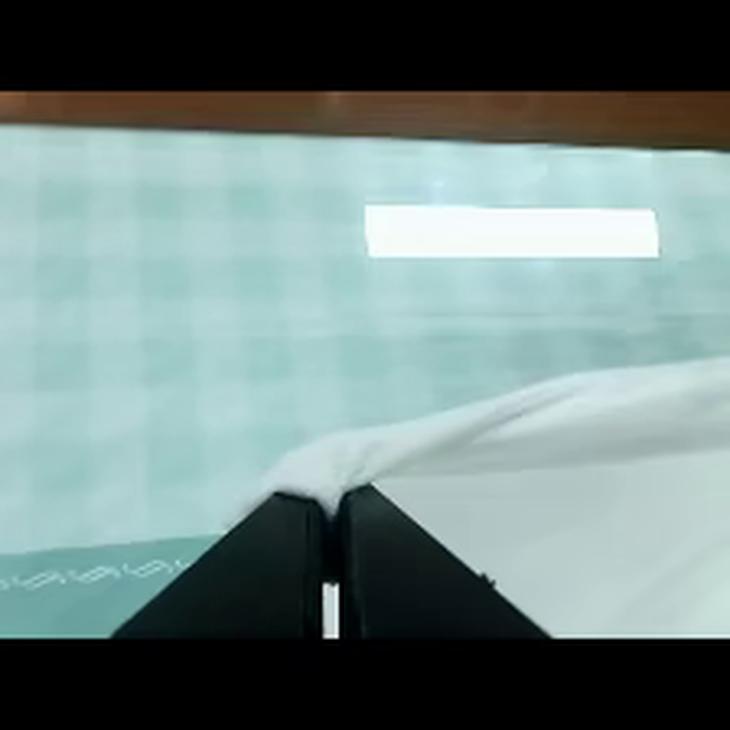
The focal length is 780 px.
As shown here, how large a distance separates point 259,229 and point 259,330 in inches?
3.99

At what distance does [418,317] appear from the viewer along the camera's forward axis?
2.187 feet

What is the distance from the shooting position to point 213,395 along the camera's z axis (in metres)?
0.592

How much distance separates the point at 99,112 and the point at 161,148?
6.3 cm

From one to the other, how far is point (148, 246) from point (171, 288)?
0.045 metres

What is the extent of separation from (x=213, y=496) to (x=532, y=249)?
379mm

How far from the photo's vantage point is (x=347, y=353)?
0.635 meters

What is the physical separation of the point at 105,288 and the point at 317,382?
7.18 inches

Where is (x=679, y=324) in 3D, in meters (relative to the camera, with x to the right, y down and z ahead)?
(0.314, -0.050, 0.725)

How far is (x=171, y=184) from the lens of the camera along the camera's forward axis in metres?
0.677

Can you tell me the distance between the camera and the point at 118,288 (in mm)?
618

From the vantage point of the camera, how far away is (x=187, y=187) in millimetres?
679

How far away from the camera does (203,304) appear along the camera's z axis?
628 millimetres

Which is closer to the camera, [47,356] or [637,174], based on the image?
[47,356]

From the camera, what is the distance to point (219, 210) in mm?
675

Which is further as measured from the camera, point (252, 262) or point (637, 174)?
point (637, 174)

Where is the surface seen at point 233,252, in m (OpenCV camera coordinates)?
(-0.090, -0.105, 0.657)

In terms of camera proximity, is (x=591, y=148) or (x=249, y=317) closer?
(x=249, y=317)

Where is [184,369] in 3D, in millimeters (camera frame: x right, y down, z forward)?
(-119, -6, 597)

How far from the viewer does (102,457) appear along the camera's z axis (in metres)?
0.550

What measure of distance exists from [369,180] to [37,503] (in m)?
0.407
